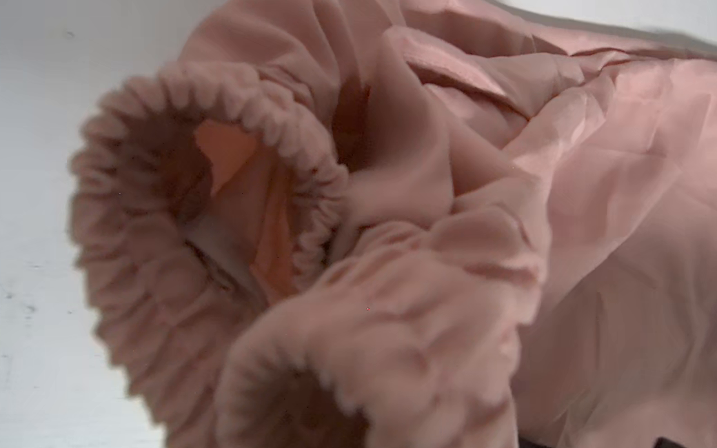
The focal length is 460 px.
[request] i need the depth for the spot at column 694, row 108
[reply] approx. 0.323m
[request] From the camera's point of view, which is nearer: the spot at column 58, row 44 or the spot at column 512, row 357?
[reply] the spot at column 512, row 357
[request] Does the spot at column 69, row 8 appear closer to the camera than the spot at column 634, row 429 in this picture? Yes or no?
[reply] yes
[request] Tell me which of the spot at column 17, row 95 and the spot at column 602, row 176 is more distant from the lens.
[reply] the spot at column 602, row 176
[request] In the actual world, the spot at column 512, row 357 is how far from the spot at column 694, row 108?
[reply] approx. 0.334m
[request] Work out how far the spot at column 17, row 95 is from the spot at column 69, row 8.
[reply] approx. 0.040m
